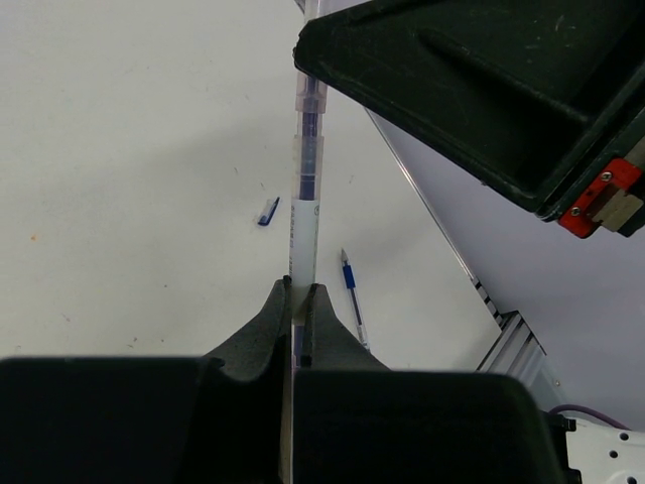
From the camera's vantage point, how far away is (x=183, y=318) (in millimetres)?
375

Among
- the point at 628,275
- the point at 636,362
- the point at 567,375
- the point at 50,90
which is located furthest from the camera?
the point at 567,375

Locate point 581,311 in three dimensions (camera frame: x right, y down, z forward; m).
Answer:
(0.411, 0.105, 0.618)

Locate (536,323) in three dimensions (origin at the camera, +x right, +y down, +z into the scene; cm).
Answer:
(37.2, 13.5, 67.5)

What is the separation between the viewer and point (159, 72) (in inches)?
18.12

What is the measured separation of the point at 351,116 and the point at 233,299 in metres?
0.371

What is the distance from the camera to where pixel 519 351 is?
0.649m

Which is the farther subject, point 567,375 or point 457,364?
point 567,375

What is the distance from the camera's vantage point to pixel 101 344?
329 mm

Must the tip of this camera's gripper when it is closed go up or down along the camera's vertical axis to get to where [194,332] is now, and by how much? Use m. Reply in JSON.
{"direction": "down", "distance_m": 0.066}

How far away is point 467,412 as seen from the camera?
3.2 cm

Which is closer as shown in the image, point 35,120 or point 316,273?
point 35,120

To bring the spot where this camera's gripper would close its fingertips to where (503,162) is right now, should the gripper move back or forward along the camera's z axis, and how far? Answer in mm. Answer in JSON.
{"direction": "back", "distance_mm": 40}

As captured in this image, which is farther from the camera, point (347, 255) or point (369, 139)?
point (369, 139)

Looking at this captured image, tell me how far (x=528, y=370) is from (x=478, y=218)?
0.264 metres

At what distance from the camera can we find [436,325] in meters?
0.567

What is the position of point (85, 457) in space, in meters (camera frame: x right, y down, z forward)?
(-0.018, 0.016, 0.030)

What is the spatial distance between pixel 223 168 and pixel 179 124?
0.069m

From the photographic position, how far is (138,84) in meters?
0.439

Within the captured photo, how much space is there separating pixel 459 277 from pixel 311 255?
1.799ft

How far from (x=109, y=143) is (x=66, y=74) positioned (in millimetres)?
85

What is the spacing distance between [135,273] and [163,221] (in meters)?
0.062

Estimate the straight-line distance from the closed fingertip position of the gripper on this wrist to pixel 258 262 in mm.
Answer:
299

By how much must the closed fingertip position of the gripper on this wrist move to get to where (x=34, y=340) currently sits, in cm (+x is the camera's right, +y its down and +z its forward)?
(-21.9, 5.7, 15.6)

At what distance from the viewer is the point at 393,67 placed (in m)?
0.110

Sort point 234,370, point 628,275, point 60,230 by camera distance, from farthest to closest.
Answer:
1. point 628,275
2. point 60,230
3. point 234,370

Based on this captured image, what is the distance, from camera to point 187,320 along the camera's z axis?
37.6 centimetres
